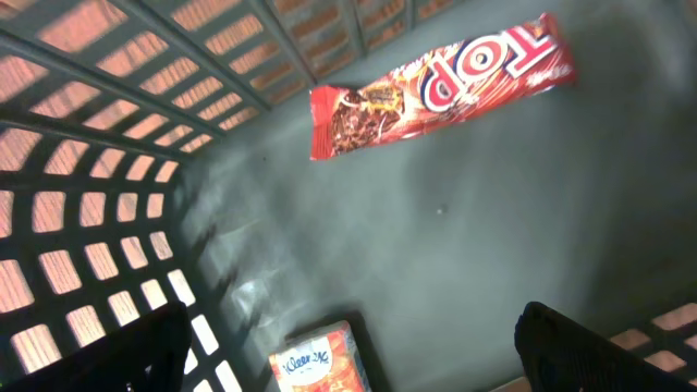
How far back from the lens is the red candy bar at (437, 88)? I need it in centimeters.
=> Around 22.6 cm
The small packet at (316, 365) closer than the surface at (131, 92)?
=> No
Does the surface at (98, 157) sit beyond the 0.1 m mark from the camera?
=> Yes
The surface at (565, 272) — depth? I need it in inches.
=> Around 9.0 in
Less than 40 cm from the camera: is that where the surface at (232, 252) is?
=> Yes
